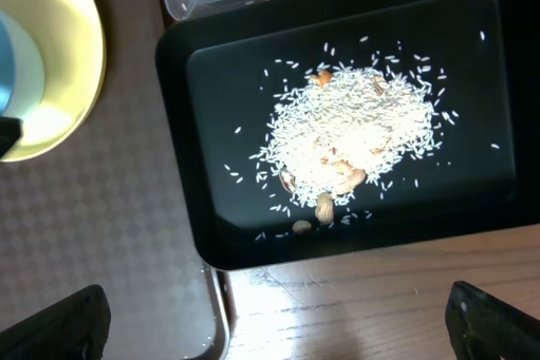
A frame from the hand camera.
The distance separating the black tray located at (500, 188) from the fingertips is 26 centimetres.
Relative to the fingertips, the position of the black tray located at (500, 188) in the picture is higher.
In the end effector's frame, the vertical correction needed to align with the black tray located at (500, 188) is 4 centimetres down.
